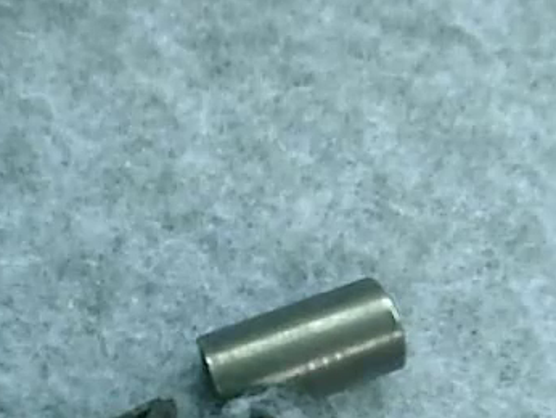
depth at the lone sleeve: 126 millimeters
length (the lone sleeve): 35 millimeters
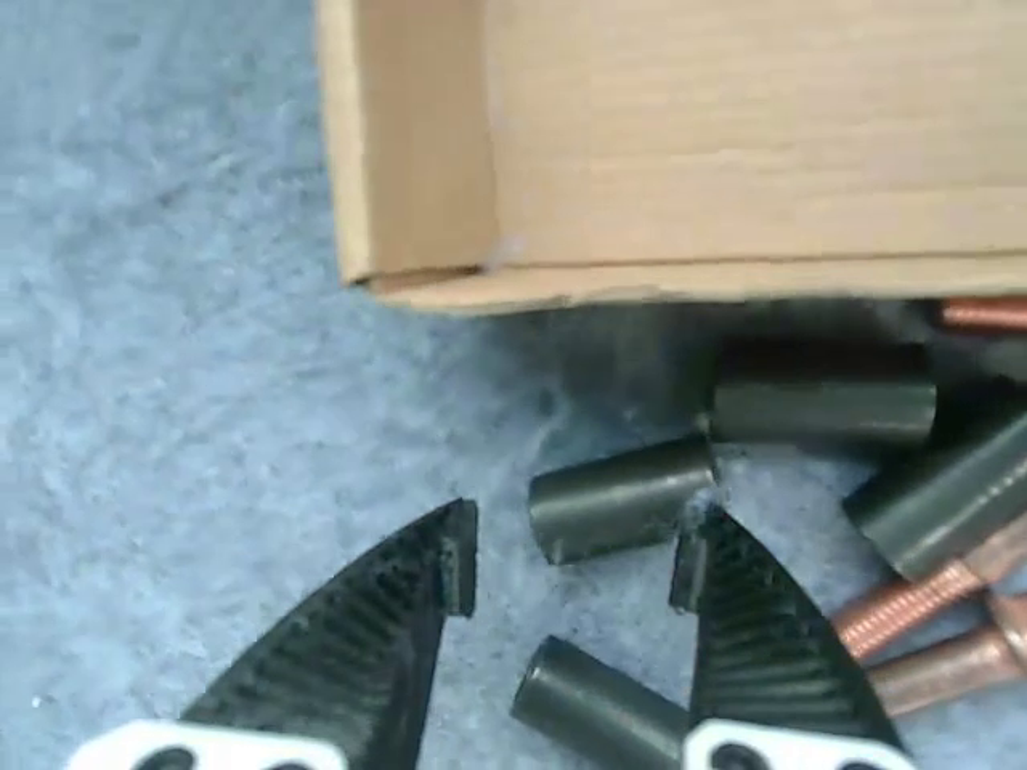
depth at the loose dark sleeve: 129 millimeters
length (the loose dark sleeve): 34 millimeters
